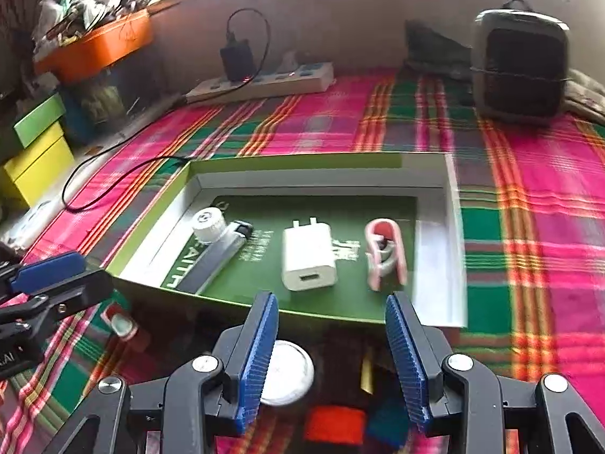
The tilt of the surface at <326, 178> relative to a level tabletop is 80°.
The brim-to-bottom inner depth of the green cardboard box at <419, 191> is 3.3cm.
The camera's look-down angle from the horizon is 43°.
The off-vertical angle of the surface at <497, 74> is 6°.
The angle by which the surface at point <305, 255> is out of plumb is 90°.
